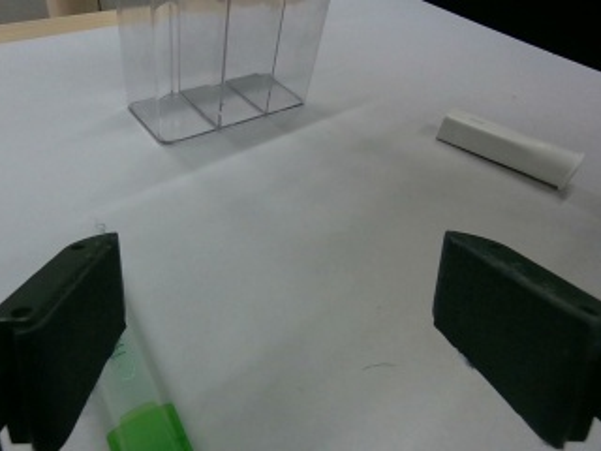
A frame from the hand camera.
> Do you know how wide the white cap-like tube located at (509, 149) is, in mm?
24
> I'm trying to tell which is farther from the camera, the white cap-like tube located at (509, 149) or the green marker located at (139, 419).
white cap-like tube
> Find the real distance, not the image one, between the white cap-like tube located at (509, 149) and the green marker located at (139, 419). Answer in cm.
28.6
